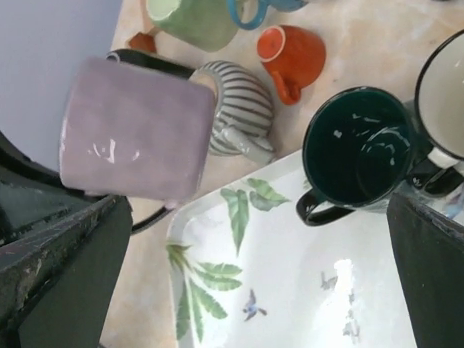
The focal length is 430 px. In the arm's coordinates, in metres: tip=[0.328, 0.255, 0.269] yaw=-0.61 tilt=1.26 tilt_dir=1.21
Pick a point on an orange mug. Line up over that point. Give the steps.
Orange mug: pixel (292, 47)
Spot straight below the gripper: (458, 245)
Gap right in the image ≈ -0.117 m
Gap up in the image ≈ 0.192 m
Image right, in the arm's axes = (cos(yaw), sin(yaw)) = (cos(-0.61), sin(-0.61)) = (0.820, -0.573)
Image up, in the arm's axes = (-sin(yaw), cos(yaw)) = (0.573, 0.820)
Move = gap right × image right + gap up × image up = -0.117 × (0.820, -0.573) + 0.192 × (0.573, 0.820) = (0.014, 0.224) m
Goal = tip + move = (0.328, 0.255) + (0.014, 0.224) = (0.342, 0.479) m
Distance to move = √(0.014² + 0.224²) = 0.224 m
Lined up to begin with (within 0.02 m)? 0.224 ≥ 0.02, so no
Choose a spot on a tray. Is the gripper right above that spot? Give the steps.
Tray: pixel (292, 312)
Spot straight below the gripper: (458, 245)
Gap right in the image ≈ -0.160 m
Gap up in the image ≈ -0.054 m
Image right, in the arm's axes = (cos(yaw), sin(yaw)) = (cos(-0.61), sin(-0.61)) = (0.820, -0.573)
Image up, in the arm's axes = (-sin(yaw), cos(yaw)) = (0.573, 0.820)
Move = gap right × image right + gap up × image up = -0.160 × (0.820, -0.573) + (-0.054) × (0.573, 0.820) = (-0.162, 0.047) m
Goal = tip + move = (0.328, 0.255) + (-0.162, 0.047) = (0.166, 0.302) m
Distance to move = √((-0.162)² + 0.047²) = 0.169 m
Lined up (within 0.02 m)? 0.169 ≥ 0.02, so no
